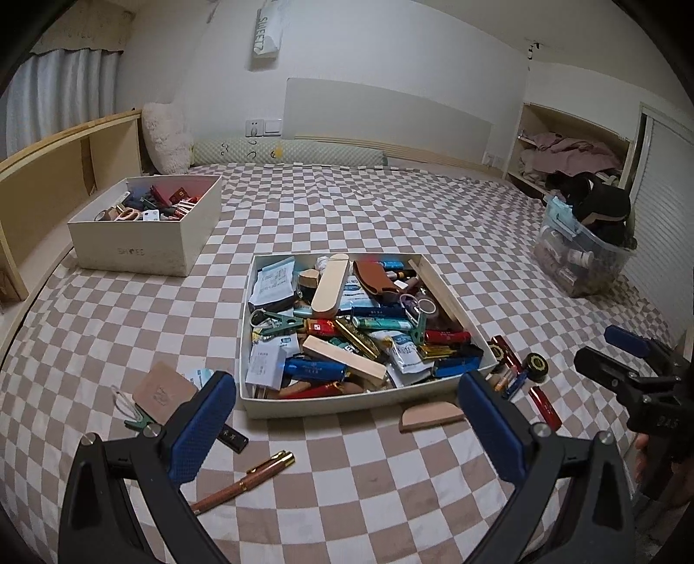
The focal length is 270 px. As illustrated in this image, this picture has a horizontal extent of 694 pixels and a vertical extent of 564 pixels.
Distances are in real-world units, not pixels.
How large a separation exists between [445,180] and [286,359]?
1172 mm

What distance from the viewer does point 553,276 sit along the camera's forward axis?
1.958ft

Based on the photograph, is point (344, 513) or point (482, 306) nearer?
point (344, 513)

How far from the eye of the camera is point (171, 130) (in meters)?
0.695

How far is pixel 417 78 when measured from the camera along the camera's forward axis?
0.955 metres

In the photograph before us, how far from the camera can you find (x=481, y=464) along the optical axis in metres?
0.231

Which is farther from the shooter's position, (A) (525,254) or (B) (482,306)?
(A) (525,254)

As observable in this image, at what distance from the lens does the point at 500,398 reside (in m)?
0.080

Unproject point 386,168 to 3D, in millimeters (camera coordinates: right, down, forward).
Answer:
(184, -567, 1066)

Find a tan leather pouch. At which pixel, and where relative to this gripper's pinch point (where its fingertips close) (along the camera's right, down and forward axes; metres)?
(162, 392), offset (-0.201, 0.071, 0.100)

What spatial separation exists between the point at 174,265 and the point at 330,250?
0.316 m

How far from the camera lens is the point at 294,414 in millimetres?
262

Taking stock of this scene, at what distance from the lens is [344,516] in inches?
7.34

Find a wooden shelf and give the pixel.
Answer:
(51, 182)

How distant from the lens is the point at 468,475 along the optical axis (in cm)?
22.2

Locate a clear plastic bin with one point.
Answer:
(581, 260)

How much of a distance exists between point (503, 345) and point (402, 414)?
21.8cm

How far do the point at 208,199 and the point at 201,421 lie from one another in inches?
21.18

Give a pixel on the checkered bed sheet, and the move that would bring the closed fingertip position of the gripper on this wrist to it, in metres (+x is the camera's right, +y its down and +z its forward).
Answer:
(390, 208), offset (0.136, -0.297, 0.623)

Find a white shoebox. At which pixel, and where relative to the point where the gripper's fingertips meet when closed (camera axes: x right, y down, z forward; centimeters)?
(143, 242), offset (-35.7, -13.3, 23.7)

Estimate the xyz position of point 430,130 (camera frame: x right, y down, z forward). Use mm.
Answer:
(461, -890, 1164)

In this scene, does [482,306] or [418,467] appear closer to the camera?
[418,467]

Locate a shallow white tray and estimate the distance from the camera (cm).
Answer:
(347, 404), 26.2 cm
